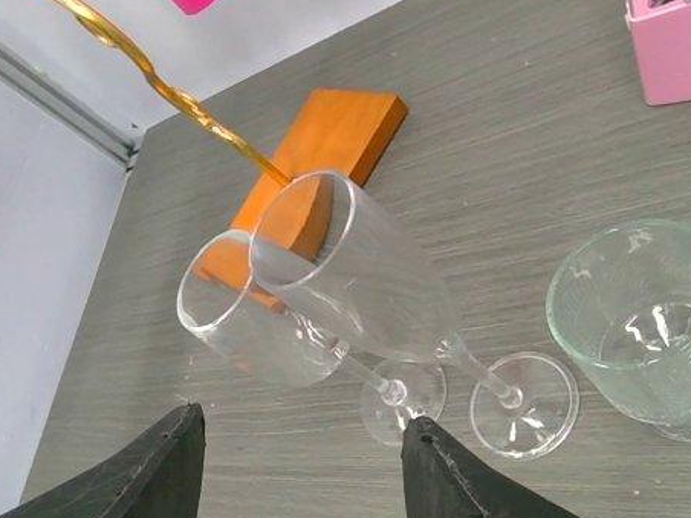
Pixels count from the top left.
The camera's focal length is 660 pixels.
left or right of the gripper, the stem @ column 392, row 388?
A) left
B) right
B
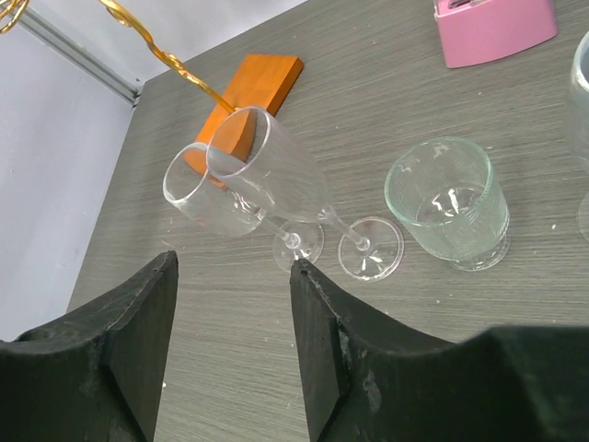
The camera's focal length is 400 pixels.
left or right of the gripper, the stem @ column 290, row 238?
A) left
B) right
B
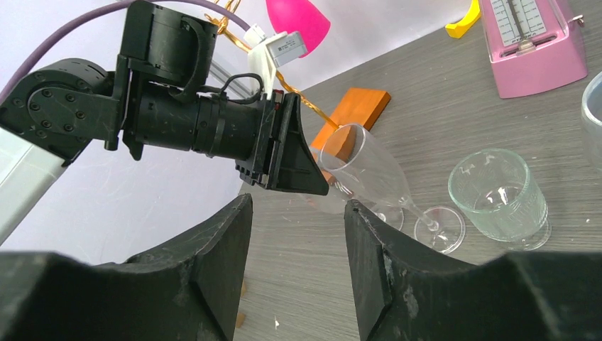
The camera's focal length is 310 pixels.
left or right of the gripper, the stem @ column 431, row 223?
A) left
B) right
B
